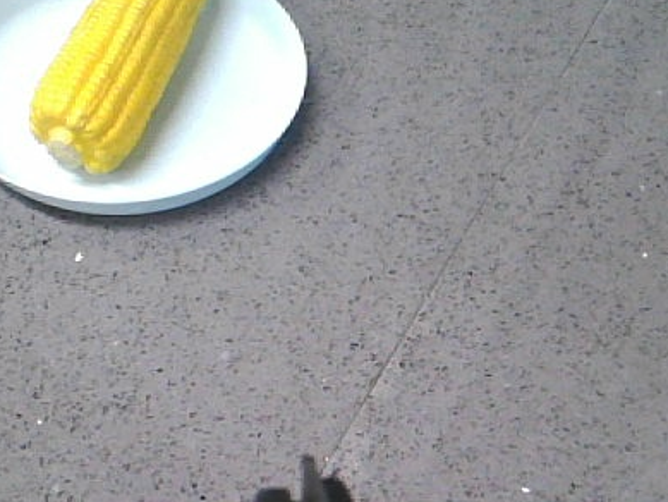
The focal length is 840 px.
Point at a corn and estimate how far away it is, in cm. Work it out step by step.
Location: (98, 93)
Opposite edges: (82, 16), (176, 63)
Apparent size = sqrt((176 - 82)^2 + (63 - 16)^2) = 105 px
Real size ≈ 4.8 cm
Depth = focal length * real size / apparent size = 840 * 4.8 / 105 = 38.4 cm
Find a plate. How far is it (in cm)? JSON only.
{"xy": [232, 98], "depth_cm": 44.0}
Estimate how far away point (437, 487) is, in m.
0.334
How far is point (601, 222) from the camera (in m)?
0.410
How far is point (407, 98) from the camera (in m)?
0.451
